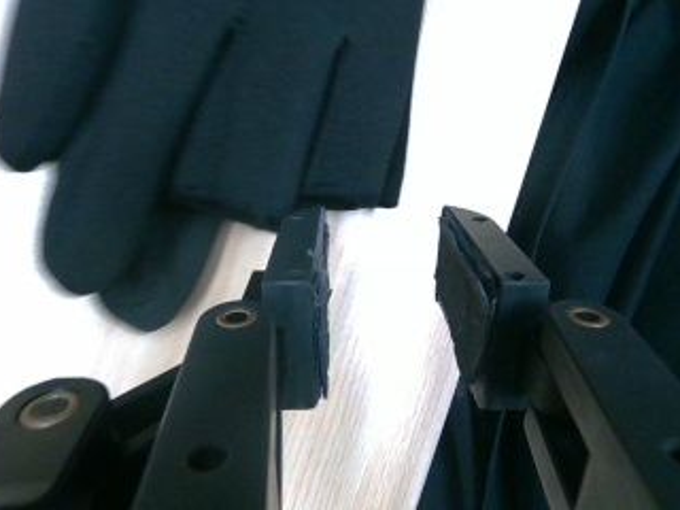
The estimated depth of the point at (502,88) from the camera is 157 mm.
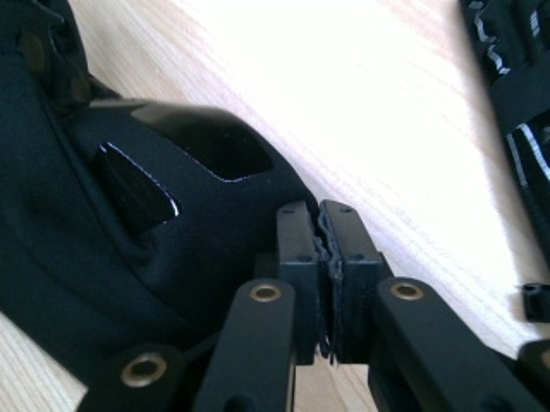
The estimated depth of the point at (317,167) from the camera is 157 mm.
